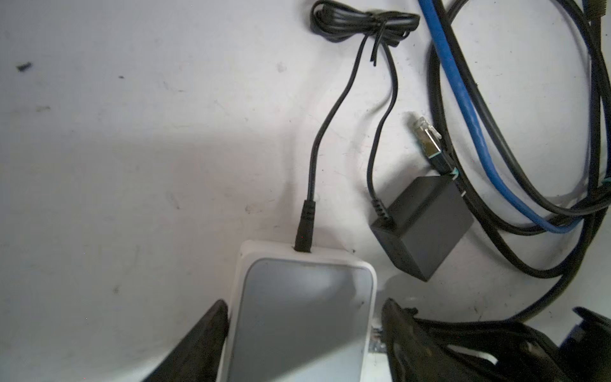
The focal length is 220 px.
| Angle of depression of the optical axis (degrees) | 71 |
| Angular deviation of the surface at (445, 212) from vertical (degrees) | 87 |
